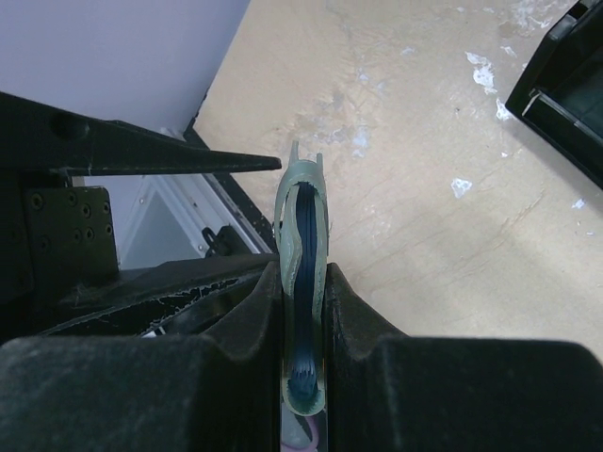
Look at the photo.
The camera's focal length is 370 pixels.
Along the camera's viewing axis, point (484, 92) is 300 mm out.
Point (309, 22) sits 396 mm from the camera.
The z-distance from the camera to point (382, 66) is 351 mm.
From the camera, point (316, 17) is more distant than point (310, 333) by 276 mm.
